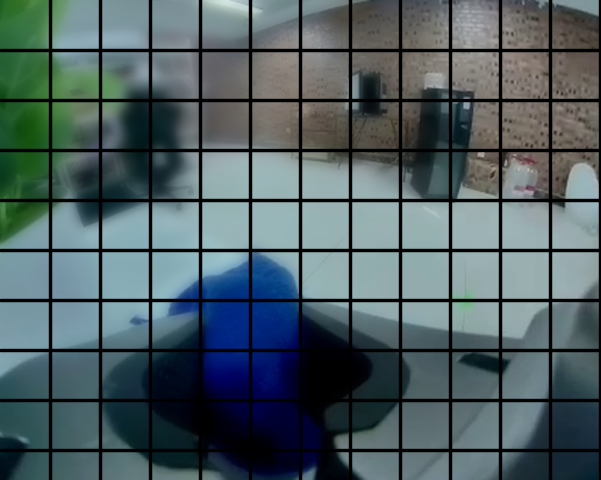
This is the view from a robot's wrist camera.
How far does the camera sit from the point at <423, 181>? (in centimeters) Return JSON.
{"estimate_cm": 214}
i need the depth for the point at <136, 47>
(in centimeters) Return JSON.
{"estimate_cm": 141}
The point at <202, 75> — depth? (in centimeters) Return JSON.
{"estimate_cm": 405}
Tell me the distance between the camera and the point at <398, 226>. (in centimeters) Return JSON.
{"estimate_cm": 172}
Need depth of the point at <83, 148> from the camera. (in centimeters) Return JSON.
{"estimate_cm": 151}
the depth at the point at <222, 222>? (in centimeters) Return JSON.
{"estimate_cm": 164}
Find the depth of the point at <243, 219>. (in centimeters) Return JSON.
{"estimate_cm": 169}
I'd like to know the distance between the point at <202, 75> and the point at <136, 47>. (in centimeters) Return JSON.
{"estimate_cm": 330}
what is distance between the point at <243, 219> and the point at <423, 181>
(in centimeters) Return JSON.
{"estimate_cm": 188}
